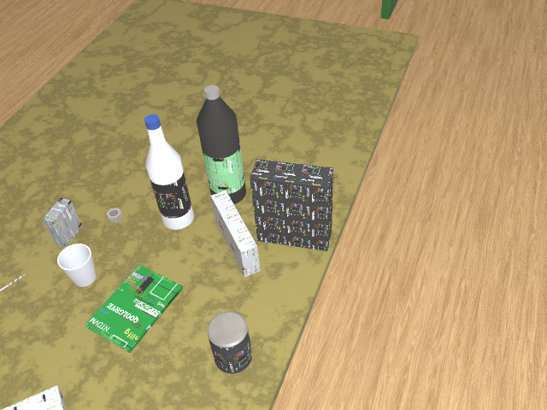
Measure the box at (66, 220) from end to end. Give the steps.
Actual span ≈ 7.7 cm
Edge pixels: (47, 230), (77, 215)
Span in the image = sqrt((77 - 47)^2 + (230 - 215)^2) = 34 px
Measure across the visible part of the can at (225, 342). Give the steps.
Actual span ≈ 7.0 cm
Edge pixels: (210, 346), (249, 338)
Span in the image = sqrt((249 - 210)^2 + (346 - 338)^2) = 40 px
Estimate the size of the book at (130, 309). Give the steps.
Actual span ≈ 17.1 cm
Edge pixels: (107, 338), (159, 275)
Span in the image = sqrt((159 - 107)^2 + (338 - 275)^2) = 82 px
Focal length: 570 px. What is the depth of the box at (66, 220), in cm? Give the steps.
Distance from the camera = focal length * actual span / span in the image = 570 * 7.7 / 34 = 129.1 cm
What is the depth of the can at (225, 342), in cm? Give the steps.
Distance from the camera = focal length * actual span / span in the image = 570 * 7.0 / 40 = 99.8 cm
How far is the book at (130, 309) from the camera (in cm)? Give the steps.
Distance from the camera = focal length * actual span / span in the image = 570 * 17.1 / 82 = 118.9 cm
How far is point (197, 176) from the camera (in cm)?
146.4
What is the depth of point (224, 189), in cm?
134.6
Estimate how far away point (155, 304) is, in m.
1.192
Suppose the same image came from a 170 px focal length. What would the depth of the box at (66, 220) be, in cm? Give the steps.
Distance from the camera = focal length * actual span / span in the image = 170 * 7.7 / 34 = 38.5 cm
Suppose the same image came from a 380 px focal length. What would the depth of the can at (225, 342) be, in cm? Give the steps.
Distance from the camera = focal length * actual span / span in the image = 380 * 7.0 / 40 = 66.5 cm
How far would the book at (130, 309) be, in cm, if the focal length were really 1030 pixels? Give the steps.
Distance from the camera = focal length * actual span / span in the image = 1030 * 17.1 / 82 = 214.8 cm
